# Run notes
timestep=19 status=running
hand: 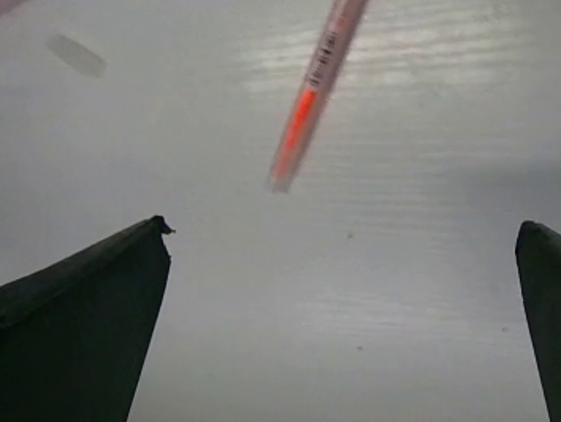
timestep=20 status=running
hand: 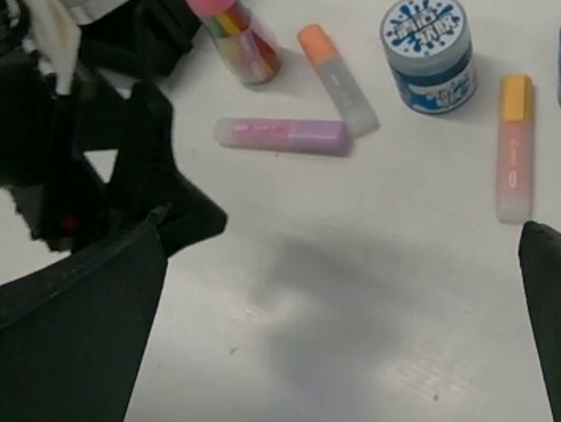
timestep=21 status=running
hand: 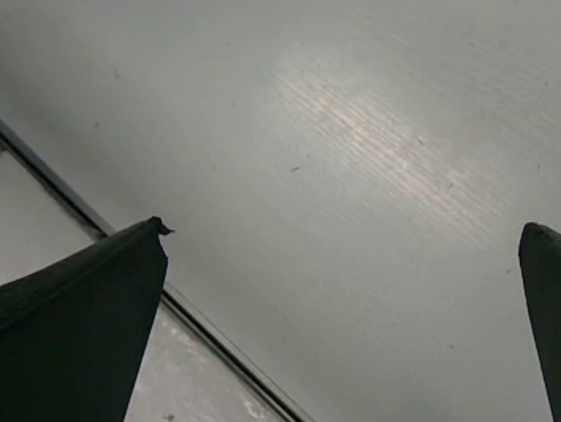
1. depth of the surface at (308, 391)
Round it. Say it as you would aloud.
Thirty-seven centimetres
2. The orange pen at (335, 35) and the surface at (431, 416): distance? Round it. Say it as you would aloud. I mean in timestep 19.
Seventeen centimetres
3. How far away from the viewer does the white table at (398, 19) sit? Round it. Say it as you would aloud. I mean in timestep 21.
Thirty-nine centimetres
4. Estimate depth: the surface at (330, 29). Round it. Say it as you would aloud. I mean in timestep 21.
Forty-one centimetres
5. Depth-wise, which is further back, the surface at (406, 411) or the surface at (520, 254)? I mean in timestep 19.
The surface at (406, 411)
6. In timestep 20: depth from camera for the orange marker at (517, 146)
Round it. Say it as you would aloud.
Forty-two centimetres
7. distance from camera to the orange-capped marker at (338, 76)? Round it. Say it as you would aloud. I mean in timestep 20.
Fifty centimetres
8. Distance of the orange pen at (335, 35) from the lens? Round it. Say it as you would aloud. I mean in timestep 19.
Twenty-five centimetres
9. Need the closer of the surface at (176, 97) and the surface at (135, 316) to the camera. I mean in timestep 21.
The surface at (135, 316)
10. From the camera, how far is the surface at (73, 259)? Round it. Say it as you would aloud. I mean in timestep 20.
Twelve centimetres
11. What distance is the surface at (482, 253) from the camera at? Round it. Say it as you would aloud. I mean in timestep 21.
Thirty-five centimetres
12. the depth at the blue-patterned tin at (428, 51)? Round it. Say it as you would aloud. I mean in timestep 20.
Forty-one centimetres
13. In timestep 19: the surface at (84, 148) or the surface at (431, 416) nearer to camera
The surface at (431, 416)
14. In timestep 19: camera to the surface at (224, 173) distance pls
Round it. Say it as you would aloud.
Thirty centimetres
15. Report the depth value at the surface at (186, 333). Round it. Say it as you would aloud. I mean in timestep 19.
Thirty-four centimetres
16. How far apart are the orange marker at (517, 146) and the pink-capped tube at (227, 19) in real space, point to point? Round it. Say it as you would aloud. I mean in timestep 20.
Twenty-four centimetres
